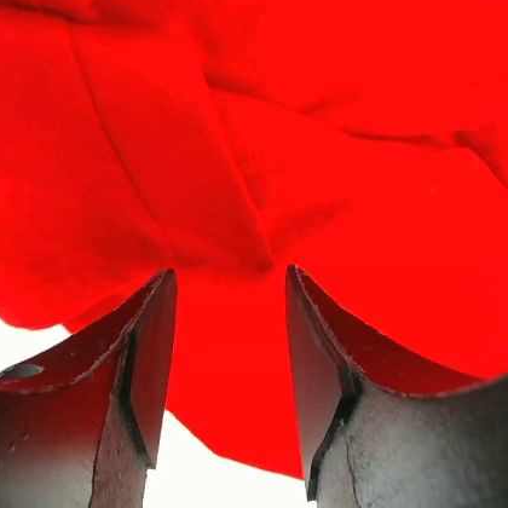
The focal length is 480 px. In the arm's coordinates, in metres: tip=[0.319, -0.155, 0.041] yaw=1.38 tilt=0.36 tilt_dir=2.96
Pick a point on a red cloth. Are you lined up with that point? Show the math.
Red cloth: pixel (86, 109)
Going straight down, the gripper lands at: (229, 254)
Gap right in the picture ≈ -0.037 m
Gap up in the picture ≈ 0.053 m
Picture right, in the arm's axes = (cos(yaw), sin(yaw)) = (cos(1.38), sin(1.38)) = (0.190, 0.982)
Picture up, in the arm's axes = (-sin(yaw), cos(yaw)) = (-0.982, 0.190)
Move = gap right * picture right + gap up * picture up = -0.037 * (0.190, 0.982) + 0.053 * (-0.982, 0.190) = (-0.059, -0.026) m
New position = tip + move = (0.319, -0.155) + (-0.059, -0.026) = (0.260, -0.181) m
Length of the move = sqrt((-0.059)^2 + (-0.026)^2) = 0.064 m
Lined up (within 0.02 m)? 0.064 >= 0.02, so no
